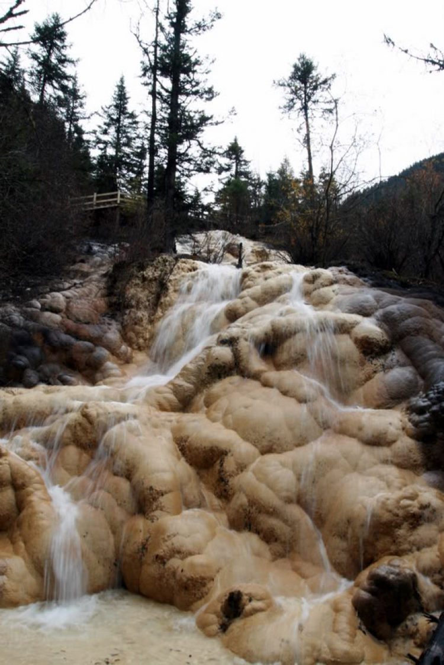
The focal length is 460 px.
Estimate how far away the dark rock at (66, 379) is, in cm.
676.2
